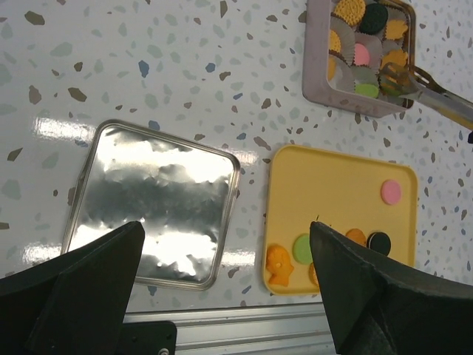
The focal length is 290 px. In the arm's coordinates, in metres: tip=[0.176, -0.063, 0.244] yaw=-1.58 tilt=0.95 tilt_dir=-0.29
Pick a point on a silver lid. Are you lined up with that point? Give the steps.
Silver lid: pixel (155, 192)
Where the gripper would land if it went straight down: (165, 208)
Gap right in the picture ≈ -0.013 m
Gap up in the picture ≈ 0.020 m
Picture right, in the arm's axes = (cos(yaw), sin(yaw)) = (cos(-1.58), sin(-1.58)) = (-0.009, -1.000)
Picture up, in the arm's axes = (-sin(yaw), cos(yaw)) = (1.000, -0.009)
Move = gap right × picture right + gap up × picture up = -0.013 × (-0.009, -1.000) + 0.020 × (1.000, -0.009) = (0.020, 0.013) m
Target = tip + move = (0.176, -0.063) + (0.020, 0.013) = (0.196, -0.050) m
Distance to move = √(0.020² + 0.013²) = 0.024 m
Lined up (within 0.02 m)? 0.024 ≥ 0.02, so no
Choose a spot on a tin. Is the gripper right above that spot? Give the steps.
Tin: pixel (316, 59)
Where the gripper would land if it went straight down: (165, 208)
Gap right in the picture ≈ 0.207 m
Gap up in the picture ≈ 0.217 m
Picture right, in the arm's axes = (cos(yaw), sin(yaw)) = (cos(-1.58), sin(-1.58)) = (-0.009, -1.000)
Picture up, in the arm's axes = (-sin(yaw), cos(yaw)) = (1.000, -0.009)
Move = gap right × picture right + gap up × picture up = 0.207 × (-0.009, -1.000) + 0.217 × (1.000, -0.009) = (0.215, -0.209) m
Target = tip + move = (0.176, -0.063) + (0.215, -0.209) = (0.391, -0.272) m
Distance to move = √(0.215² + (-0.209)²) = 0.300 m
Lined up (within 0.02 m)? 0.300 ≥ 0.02, so no
